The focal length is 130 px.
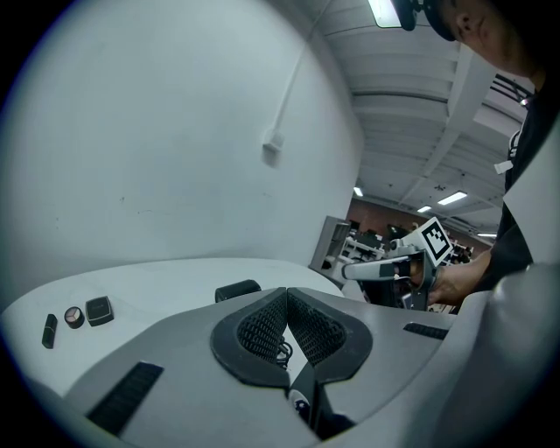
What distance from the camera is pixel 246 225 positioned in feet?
2.132

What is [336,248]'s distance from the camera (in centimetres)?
169.0

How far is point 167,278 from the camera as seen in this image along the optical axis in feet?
1.066

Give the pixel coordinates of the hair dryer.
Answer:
(237,290)

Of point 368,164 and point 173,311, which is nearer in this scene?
point 173,311

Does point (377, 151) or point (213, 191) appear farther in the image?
point (377, 151)

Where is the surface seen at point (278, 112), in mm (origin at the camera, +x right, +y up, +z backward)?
(-14, 567, -554)

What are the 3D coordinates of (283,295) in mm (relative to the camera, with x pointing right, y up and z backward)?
(2, -55, -94)

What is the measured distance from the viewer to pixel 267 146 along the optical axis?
579 mm

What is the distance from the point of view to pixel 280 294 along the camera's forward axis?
9.2 centimetres

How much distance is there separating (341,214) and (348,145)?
38.42 inches

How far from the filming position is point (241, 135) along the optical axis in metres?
0.480

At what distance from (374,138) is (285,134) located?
2310 mm

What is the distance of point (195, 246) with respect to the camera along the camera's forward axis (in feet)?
1.578

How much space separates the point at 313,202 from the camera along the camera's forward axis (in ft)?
3.619

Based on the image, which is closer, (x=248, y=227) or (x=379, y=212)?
(x=248, y=227)

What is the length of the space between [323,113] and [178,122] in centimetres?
99.4

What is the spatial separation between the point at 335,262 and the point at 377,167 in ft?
9.318
